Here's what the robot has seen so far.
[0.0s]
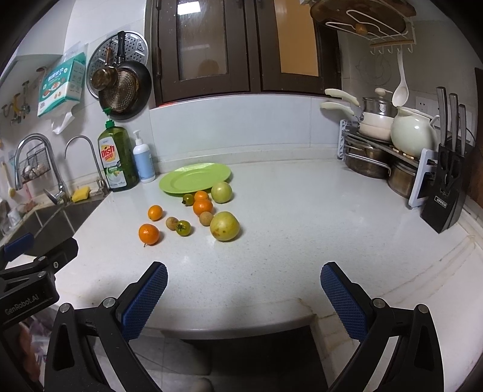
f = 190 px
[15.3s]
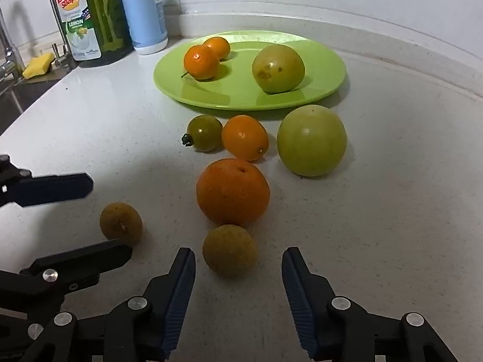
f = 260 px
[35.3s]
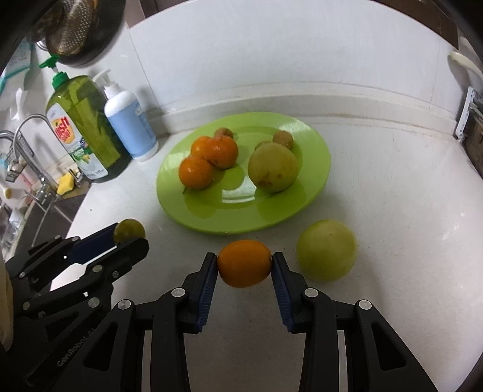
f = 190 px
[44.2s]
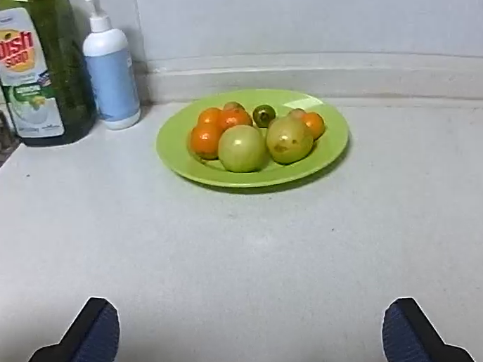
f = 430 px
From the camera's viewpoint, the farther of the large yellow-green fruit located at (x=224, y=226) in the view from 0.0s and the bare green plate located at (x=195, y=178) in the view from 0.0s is the bare green plate.
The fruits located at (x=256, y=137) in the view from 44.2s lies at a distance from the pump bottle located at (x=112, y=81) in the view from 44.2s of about 22.1 cm.
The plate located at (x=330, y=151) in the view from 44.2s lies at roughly 45.7 cm from the camera.
